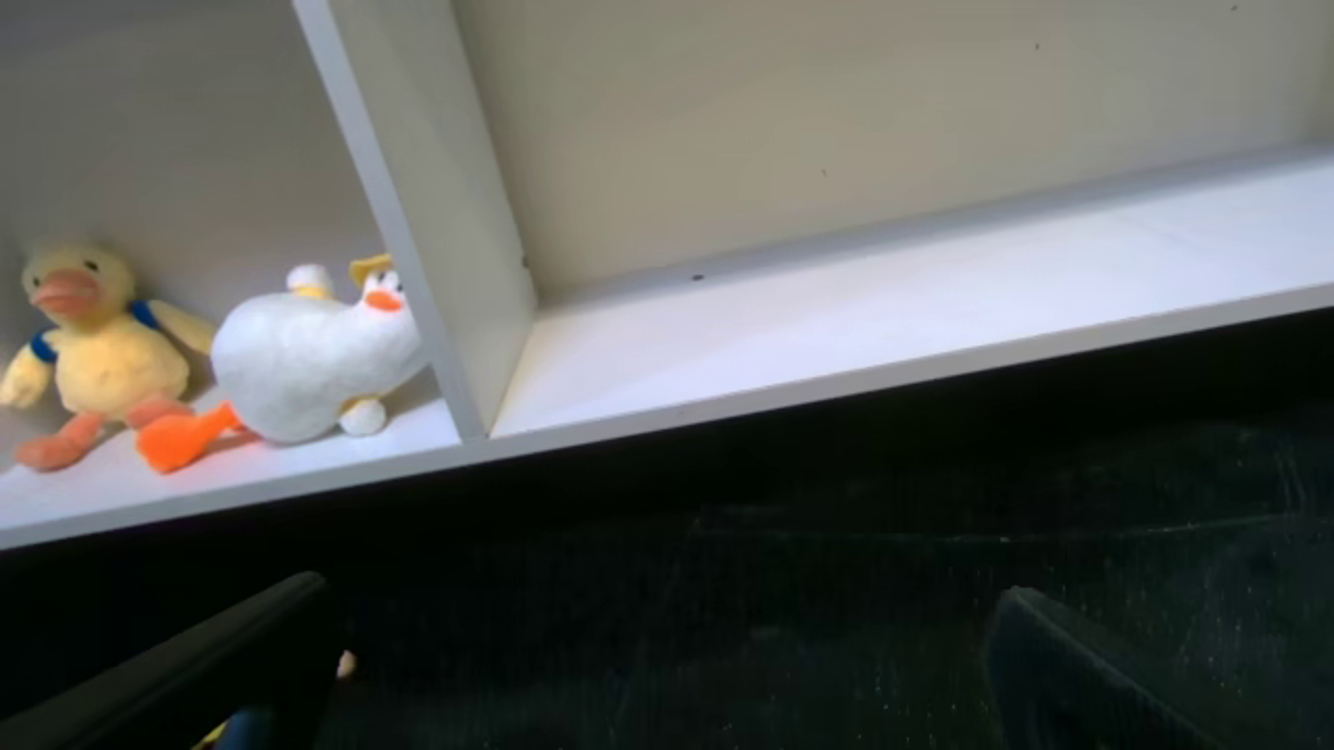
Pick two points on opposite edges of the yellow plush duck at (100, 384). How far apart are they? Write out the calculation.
True size ≈ 12.0 cm
Edge pixels: (87, 452), (126, 264)
Size in the image = √((126 - 87)² + (452 - 264)²) = 192 px
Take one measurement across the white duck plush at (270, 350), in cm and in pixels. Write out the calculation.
True size ≈ 7.5 cm
Edge pixels: (261, 297), (288, 442)
Size in the image = √((288 - 261)² + (442 - 297)²) = 147 px
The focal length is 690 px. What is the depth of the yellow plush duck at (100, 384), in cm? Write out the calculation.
Depth = focal length · true size / size in the image = 690 · 12.0 / 192 = 43.1 cm
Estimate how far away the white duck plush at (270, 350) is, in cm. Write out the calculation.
Depth = focal length · true size / size in the image = 690 · 7.5 / 147 = 35.2 cm
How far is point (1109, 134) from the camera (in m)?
0.456
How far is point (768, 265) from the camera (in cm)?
45.0
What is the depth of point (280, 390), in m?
0.338
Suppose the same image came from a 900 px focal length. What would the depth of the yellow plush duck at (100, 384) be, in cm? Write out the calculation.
Depth = focal length · true size / size in the image = 900 · 12.0 / 192 = 56.2 cm
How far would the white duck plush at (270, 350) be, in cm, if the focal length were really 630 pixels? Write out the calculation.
Depth = focal length · true size / size in the image = 630 · 7.5 / 147 = 32.1 cm
